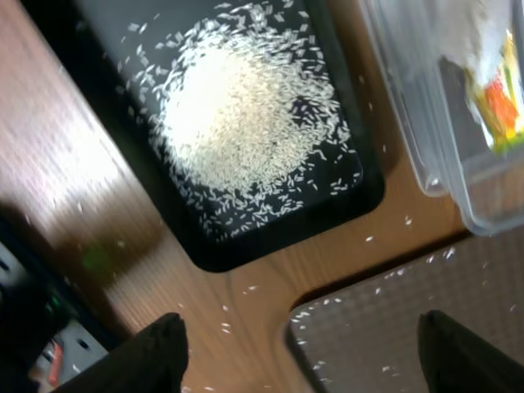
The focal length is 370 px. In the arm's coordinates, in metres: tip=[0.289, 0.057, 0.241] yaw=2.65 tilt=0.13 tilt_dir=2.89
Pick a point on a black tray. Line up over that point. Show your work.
Black tray: pixel (81, 24)
Spot straight below the gripper: (261, 124)
Offset right in the picture ≈ -0.136 m
Offset up in the picture ≈ 0.078 m
Picture right, in the arm's axes = (cos(yaw), sin(yaw)) = (cos(2.65), sin(2.65)) = (-0.882, 0.472)
Picture up, in the arm's axes = (-sin(yaw), cos(yaw)) = (-0.472, -0.882)
Move = offset right × picture right + offset up × picture up = -0.136 × (-0.882, 0.472) + 0.078 × (-0.472, -0.882) = (0.083, -0.133) m
Target = tip + move = (0.289, 0.057) + (0.083, -0.133) = (0.372, -0.076) m
Distance to move = √(0.083² + (-0.133)²) = 0.157 m
Already lined up (within 0.02 m)? 0.157 ≥ 0.02, so no
